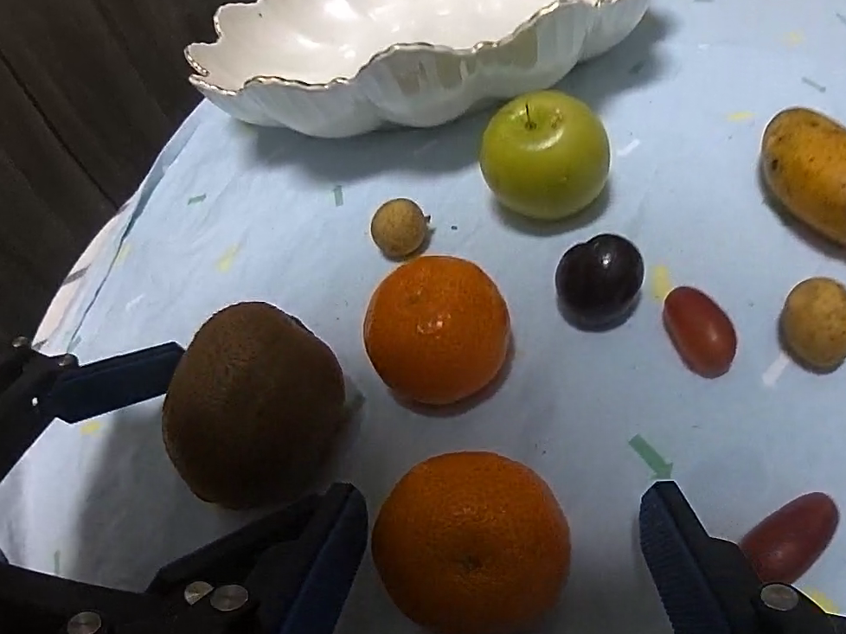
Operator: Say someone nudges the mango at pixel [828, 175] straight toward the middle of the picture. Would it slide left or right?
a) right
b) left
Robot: b)
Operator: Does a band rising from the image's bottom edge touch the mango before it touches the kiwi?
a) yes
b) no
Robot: b)
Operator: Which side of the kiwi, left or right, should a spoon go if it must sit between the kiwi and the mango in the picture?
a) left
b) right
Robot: b)
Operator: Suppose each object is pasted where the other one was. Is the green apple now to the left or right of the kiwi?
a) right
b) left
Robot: b)
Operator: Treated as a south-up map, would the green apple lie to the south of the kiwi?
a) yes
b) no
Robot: a)
